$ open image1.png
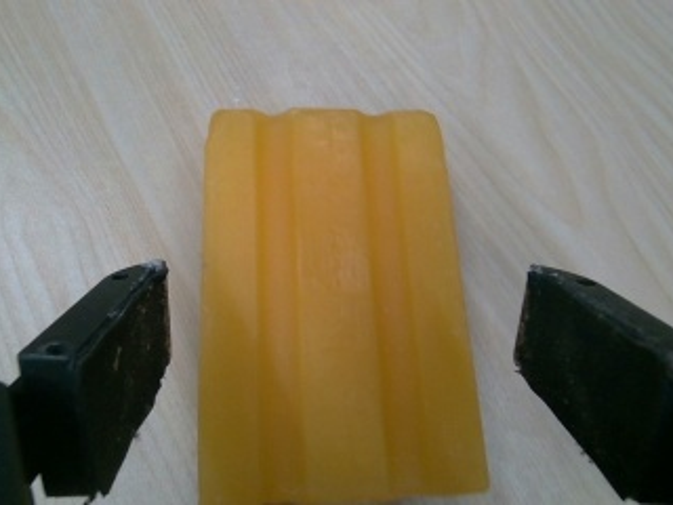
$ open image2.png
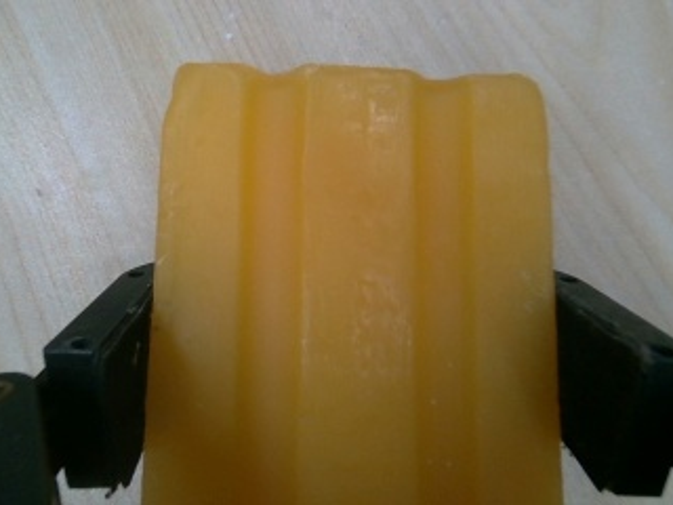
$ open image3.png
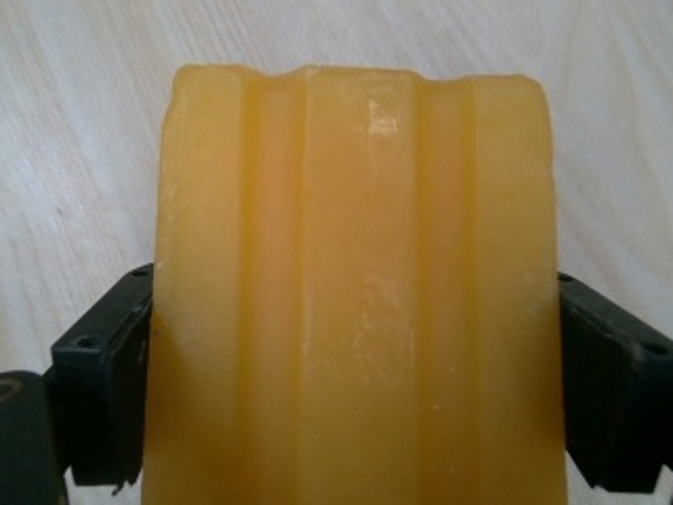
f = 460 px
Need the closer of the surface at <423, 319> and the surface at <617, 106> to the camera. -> The surface at <423, 319>.
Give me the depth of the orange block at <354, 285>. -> 73 millimeters.
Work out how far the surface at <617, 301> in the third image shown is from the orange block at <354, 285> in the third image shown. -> 93 millimeters.
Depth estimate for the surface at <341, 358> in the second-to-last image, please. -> 73 millimeters.
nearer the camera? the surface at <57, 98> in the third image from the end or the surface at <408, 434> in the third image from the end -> The surface at <408, 434> in the third image from the end.
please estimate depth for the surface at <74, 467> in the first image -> 63 millimeters.
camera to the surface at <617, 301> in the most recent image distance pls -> 130 millimeters.
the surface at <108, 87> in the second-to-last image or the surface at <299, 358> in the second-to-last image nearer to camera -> The surface at <299, 358> in the second-to-last image.
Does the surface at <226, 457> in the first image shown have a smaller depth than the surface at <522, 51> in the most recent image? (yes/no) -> Yes.
